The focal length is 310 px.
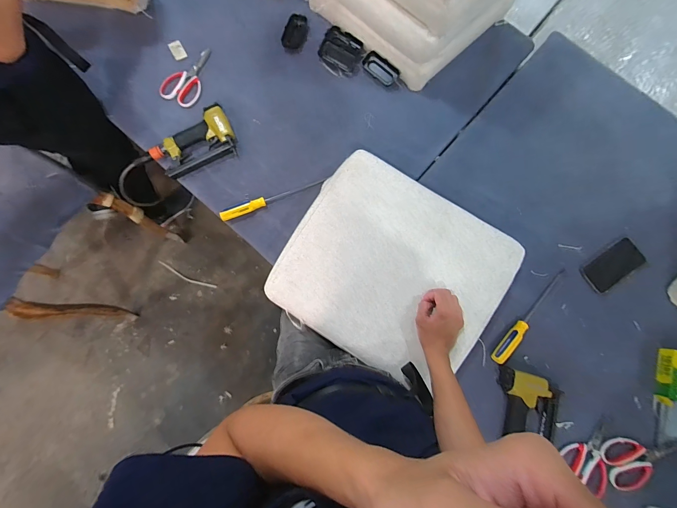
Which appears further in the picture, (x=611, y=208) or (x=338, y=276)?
(x=611, y=208)

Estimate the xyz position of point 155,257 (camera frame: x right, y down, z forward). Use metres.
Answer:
(-0.965, 0.018, 1.641)

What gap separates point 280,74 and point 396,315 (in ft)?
2.53

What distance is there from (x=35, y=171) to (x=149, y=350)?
96.9cm

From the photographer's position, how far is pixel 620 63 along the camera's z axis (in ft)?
3.86

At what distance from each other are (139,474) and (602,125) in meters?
1.24

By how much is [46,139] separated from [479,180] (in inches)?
44.33

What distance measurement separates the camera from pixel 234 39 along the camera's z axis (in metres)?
0.95

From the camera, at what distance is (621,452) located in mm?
714

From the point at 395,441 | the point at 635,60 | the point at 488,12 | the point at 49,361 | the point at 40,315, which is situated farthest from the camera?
the point at 49,361

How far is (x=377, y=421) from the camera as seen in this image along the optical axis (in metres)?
0.46

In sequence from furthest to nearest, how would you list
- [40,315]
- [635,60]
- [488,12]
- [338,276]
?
[635,60] → [40,315] → [488,12] → [338,276]

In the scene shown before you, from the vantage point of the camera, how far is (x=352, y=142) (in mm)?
889

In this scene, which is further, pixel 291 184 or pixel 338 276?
pixel 291 184

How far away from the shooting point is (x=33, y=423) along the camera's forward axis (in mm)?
1507

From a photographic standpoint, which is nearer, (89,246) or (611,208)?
(611,208)

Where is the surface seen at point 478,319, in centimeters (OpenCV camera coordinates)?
(30.5, 14.3, 67.7)

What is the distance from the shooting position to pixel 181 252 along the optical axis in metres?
1.67

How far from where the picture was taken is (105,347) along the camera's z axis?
154.8 centimetres

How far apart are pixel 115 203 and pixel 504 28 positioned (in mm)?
1406

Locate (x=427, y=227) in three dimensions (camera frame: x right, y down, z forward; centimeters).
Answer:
(20.4, -6.1, 71.7)

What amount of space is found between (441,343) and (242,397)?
1209 millimetres

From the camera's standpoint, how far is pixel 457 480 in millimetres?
141
